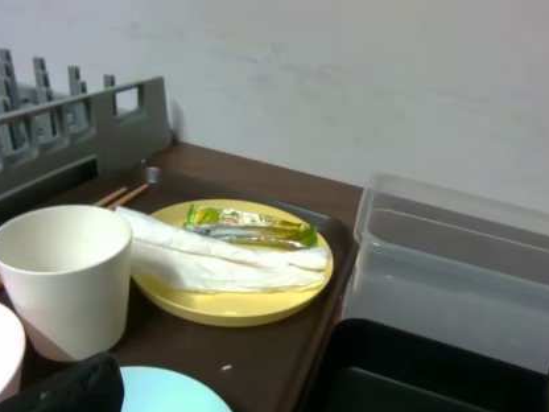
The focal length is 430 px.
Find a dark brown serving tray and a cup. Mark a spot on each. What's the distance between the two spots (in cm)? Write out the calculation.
Dark brown serving tray: pixel (268, 351), depth ≈ 31.8 cm
Cup: pixel (60, 250), depth ≈ 28.6 cm
Difference in the image plane ≈ 15.6 cm
Depth difference = 31.8 − 28.6 = 3.2 cm
Distance = √(difference in the image plane² + depth difference²) = √(15.6² + 3.2²) = 15.9 cm
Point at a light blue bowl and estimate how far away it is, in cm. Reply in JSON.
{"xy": [177, 411], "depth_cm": 23.8}
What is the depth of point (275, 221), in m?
0.434
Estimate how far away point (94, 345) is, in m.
0.278
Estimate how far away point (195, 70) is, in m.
0.594
